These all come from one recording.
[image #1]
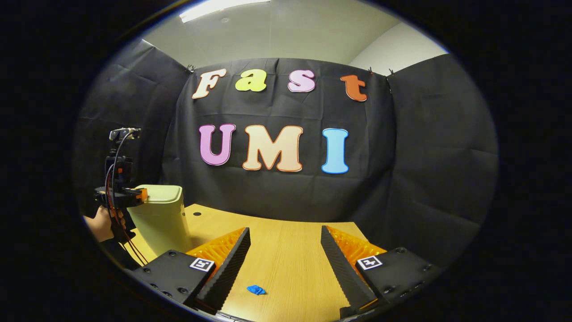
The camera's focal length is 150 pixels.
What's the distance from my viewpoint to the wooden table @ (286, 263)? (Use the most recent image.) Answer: 435 mm
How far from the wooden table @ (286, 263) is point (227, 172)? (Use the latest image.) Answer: 683 mm
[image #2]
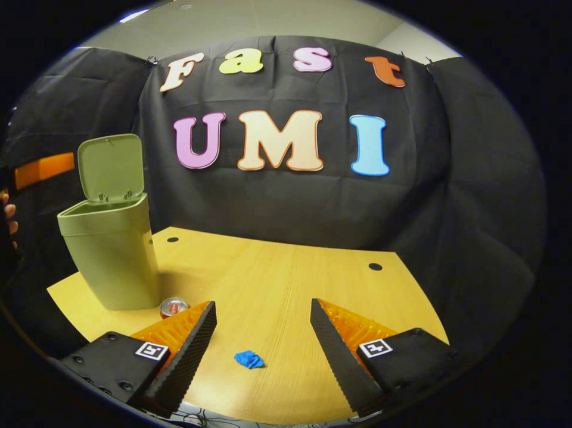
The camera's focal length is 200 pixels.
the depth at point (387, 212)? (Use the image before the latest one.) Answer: 740 mm
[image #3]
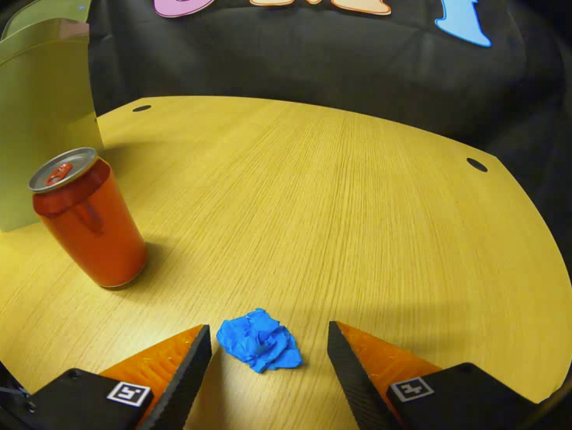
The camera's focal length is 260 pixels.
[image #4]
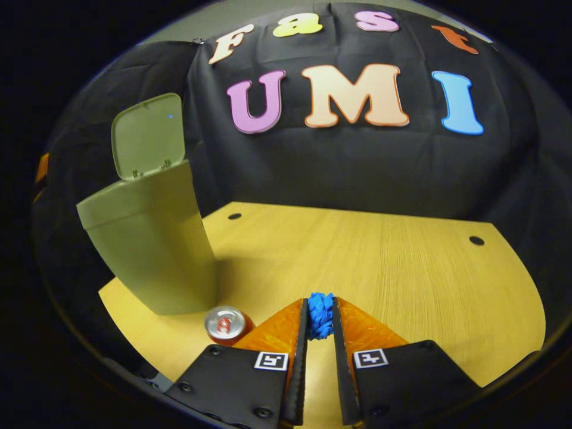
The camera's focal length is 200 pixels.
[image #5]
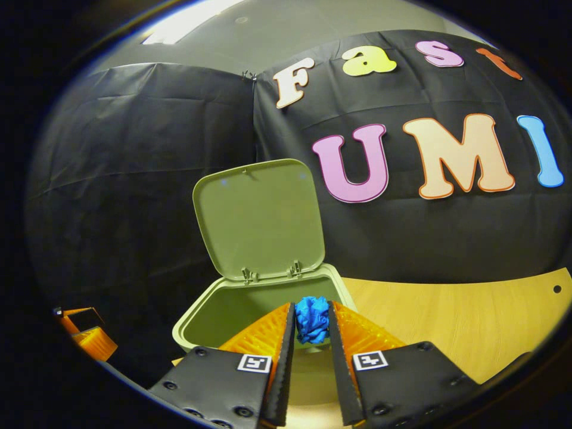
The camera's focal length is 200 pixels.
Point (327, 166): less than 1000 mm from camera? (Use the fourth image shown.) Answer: Yes
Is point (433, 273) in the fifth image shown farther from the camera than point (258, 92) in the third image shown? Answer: No
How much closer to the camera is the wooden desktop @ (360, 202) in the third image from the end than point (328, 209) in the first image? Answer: 539 mm
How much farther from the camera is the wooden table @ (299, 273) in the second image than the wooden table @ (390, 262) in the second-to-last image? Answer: 194 mm
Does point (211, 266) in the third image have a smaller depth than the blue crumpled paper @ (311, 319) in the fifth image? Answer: No
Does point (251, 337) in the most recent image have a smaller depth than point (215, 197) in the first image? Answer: Yes
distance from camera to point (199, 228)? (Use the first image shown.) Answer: 596 mm
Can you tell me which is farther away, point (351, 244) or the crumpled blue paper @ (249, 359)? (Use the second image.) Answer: Point (351, 244)
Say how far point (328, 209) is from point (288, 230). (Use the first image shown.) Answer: 268 mm
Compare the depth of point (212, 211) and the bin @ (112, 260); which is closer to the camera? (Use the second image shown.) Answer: The bin @ (112, 260)
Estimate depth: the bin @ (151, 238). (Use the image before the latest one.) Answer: 217 mm
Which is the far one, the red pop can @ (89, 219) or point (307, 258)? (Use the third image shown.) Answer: Point (307, 258)
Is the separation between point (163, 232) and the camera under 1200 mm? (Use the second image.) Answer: Yes
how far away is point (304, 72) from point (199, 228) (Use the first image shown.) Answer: 1267 mm
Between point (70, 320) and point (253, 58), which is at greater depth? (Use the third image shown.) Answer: Point (253, 58)
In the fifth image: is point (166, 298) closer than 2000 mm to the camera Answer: Yes
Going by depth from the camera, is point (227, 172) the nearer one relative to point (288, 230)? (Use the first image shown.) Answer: No
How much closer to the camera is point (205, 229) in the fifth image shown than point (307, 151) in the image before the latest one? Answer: 363 mm
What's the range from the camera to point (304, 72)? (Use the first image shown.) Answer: 797 mm
